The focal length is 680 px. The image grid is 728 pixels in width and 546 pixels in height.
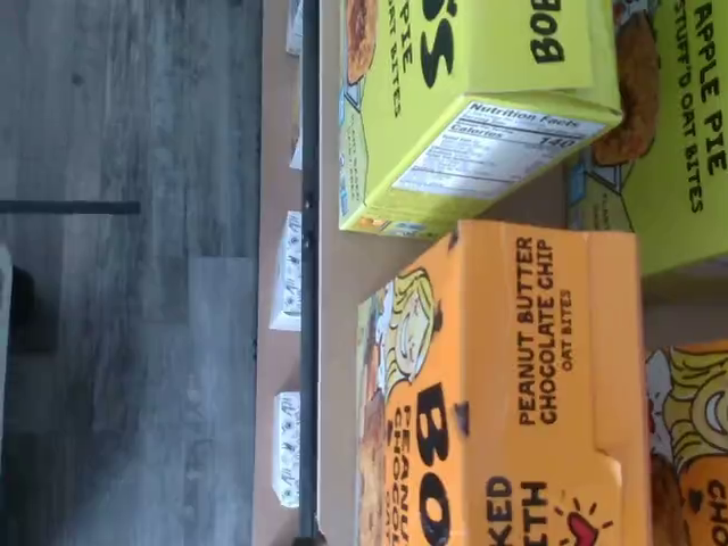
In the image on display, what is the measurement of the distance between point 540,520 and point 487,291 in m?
0.056

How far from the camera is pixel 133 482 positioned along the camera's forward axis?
94.6 centimetres

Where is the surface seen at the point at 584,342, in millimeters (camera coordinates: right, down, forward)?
(53, 15, 174)

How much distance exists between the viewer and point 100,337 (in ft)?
3.194

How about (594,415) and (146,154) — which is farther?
(146,154)

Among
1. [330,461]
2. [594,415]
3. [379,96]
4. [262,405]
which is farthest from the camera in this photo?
[262,405]

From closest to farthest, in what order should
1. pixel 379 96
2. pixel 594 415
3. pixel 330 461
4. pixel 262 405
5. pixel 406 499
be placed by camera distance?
pixel 594 415 < pixel 406 499 < pixel 379 96 < pixel 330 461 < pixel 262 405

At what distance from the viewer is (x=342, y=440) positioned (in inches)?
11.97

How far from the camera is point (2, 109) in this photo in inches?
39.69

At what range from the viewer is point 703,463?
9.58 inches

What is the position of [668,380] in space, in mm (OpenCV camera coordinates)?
(113, 36, 265)

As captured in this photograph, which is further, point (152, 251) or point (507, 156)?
point (152, 251)

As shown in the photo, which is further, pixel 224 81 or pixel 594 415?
pixel 224 81

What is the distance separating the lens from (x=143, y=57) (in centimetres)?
106.5

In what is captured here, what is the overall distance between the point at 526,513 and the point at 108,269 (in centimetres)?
93.3

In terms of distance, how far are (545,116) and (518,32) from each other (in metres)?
0.024

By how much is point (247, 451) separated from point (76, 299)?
32.3 centimetres

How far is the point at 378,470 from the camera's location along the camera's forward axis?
0.240m

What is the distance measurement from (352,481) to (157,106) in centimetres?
89.7

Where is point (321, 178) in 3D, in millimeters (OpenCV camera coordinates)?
(-25, -52, 328)

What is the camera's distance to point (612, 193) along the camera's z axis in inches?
12.15

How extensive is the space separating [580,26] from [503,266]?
70 millimetres

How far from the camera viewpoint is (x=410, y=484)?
197 millimetres
